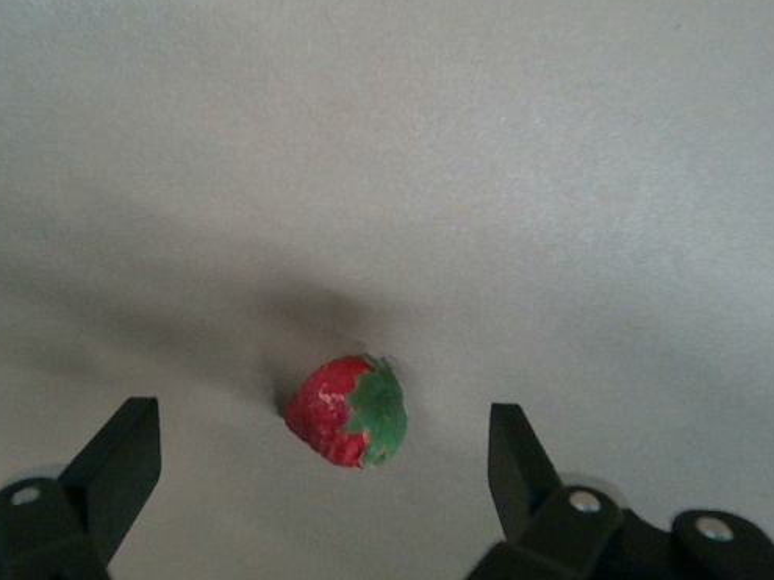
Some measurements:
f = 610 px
width of the small red strawberry at (346, 411)?
=> 1.2 inches
Tell me the distance between the camera and the small red strawberry at (346, 411).
=> 6.5 inches
